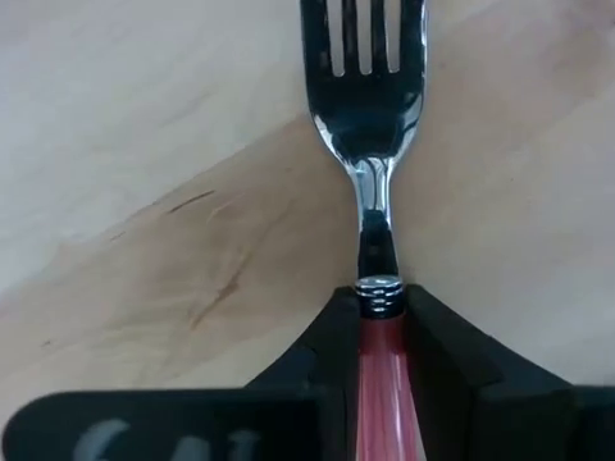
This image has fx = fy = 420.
Pixel (483,108) lies at roughly 86 mm from the camera.
Seen from the camera, pixel (195,196) lies at a depth of 95 mm.
Relative to the camera, pixel (310,247) sits at a depth of 97 mm.
